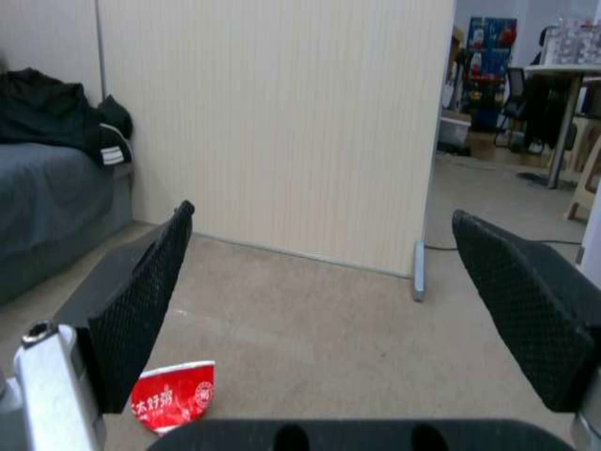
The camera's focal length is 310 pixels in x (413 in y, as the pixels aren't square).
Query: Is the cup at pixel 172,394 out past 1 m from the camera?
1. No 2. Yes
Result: 1
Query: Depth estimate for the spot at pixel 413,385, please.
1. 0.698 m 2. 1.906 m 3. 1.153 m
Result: 1
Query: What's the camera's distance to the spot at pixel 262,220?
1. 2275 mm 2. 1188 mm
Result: 2
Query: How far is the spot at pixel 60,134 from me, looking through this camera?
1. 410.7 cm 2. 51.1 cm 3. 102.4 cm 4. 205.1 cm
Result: 3
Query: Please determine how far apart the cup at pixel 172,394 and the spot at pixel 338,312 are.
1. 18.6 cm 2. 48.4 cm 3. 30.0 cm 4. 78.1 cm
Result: 2
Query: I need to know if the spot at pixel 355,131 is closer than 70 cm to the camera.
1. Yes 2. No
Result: 2
